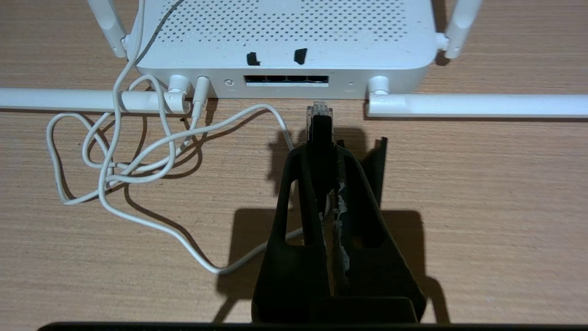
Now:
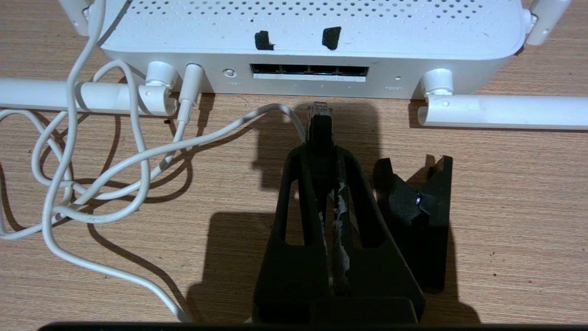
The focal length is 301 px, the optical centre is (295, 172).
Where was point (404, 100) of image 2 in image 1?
[360, 100]
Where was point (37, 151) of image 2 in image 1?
[87, 142]
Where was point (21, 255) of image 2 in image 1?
[76, 218]
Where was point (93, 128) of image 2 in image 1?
[126, 126]
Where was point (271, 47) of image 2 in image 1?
[258, 63]
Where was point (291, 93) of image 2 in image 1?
[274, 96]
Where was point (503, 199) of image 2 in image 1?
[430, 170]
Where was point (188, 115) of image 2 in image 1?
[199, 113]
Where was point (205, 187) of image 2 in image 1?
[211, 166]
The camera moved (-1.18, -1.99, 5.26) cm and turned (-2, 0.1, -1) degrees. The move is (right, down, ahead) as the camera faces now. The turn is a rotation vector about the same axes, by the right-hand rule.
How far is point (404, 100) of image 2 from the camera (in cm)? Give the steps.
Match in image 1: (360, 100)
Lens distortion: small
Without the rotation = (360, 100) rotated by (2, -0.1, 1) degrees = (361, 90)
Shift in x = 361 − 404 = -43 px
Pixels from centre = 361 − 295 = 66 px
Depth = (focal length × move right − pixels from centre × move ahead) ÷ shift = (301 × (-1.18) − 66 × 5.26) ÷ (-43) = (-355.18 − 347.16) ÷ (-43) = -702.34 ÷ (-43) = 16.3 cm
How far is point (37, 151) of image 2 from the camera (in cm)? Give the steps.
Match in image 1: (87, 142)
Lens distortion: small
Without the rotation = (87, 142) rotated by (2, -0.1, 1) degrees = (86, 128)
Shift in x = 86 − 37 = 49 px
Pixels from centre = 86 − 295 = -209 px
Depth = (focal length × move right − pixels from centre × move ahead) ÷ shift = (301 × (-1.18) − (-209) × 5.26) ÷ 49 = (-355.18 − (-1099.34)) ÷ 49 = 744.16 ÷ 49 = 15.2 cm
